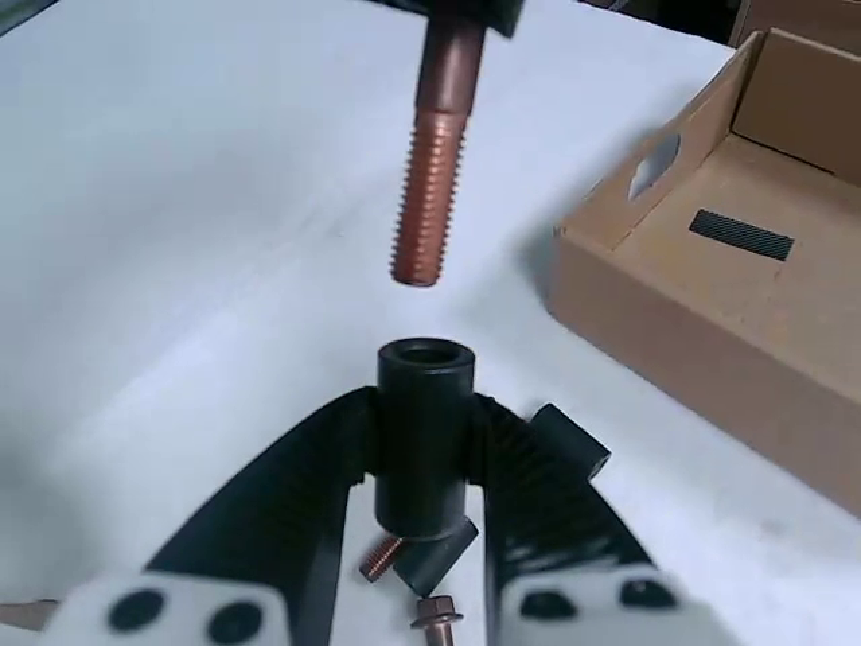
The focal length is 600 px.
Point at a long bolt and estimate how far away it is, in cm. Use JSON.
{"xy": [435, 611], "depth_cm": 23.1}
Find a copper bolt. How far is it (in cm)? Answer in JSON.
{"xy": [452, 39], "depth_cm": 10.3}
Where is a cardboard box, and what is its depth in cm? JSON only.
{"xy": [745, 333], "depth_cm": 22.6}
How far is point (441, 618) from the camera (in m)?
0.23
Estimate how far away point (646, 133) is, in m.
0.39
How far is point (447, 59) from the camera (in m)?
0.10
